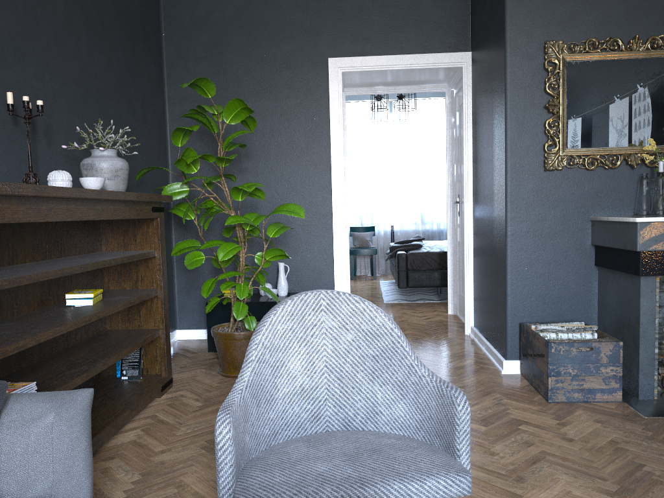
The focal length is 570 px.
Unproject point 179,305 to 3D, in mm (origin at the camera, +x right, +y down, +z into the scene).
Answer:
(-1299, 405, 4892)

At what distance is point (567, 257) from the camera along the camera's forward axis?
356cm

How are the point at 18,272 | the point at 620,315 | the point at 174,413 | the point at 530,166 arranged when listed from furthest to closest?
the point at 530,166
the point at 620,315
the point at 174,413
the point at 18,272

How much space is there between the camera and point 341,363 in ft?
5.54

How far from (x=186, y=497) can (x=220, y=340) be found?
1.57 m

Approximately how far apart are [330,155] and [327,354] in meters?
3.23

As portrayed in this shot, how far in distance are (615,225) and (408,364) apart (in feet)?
7.00

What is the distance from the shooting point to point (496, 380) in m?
3.47

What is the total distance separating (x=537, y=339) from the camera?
127 inches

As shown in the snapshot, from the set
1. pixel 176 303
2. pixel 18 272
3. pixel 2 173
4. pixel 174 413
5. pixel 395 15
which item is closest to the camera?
pixel 18 272

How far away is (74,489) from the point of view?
1.42 metres

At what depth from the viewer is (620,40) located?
3.40 m

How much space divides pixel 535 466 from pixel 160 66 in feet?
13.2

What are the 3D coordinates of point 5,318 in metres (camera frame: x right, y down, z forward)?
(-1.43, 0.26, 2.52)

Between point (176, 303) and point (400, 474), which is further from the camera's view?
point (176, 303)

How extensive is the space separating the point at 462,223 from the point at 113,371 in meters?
3.31

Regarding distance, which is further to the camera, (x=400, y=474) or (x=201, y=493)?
(x=201, y=493)

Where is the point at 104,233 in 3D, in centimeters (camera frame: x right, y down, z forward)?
(-137, -15, 345)

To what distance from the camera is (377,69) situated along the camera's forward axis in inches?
182

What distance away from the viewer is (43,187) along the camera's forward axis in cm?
208

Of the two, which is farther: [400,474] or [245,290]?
[245,290]

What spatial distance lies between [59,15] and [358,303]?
2.56 m

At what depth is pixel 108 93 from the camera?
3.70 m
